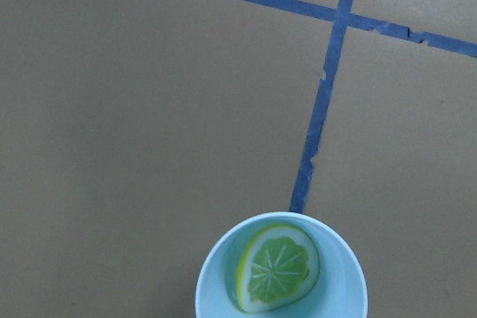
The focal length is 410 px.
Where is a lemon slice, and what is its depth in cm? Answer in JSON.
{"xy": [279, 261], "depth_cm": 25.3}
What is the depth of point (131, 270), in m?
0.260
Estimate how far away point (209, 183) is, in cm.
26.9
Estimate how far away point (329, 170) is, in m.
0.272
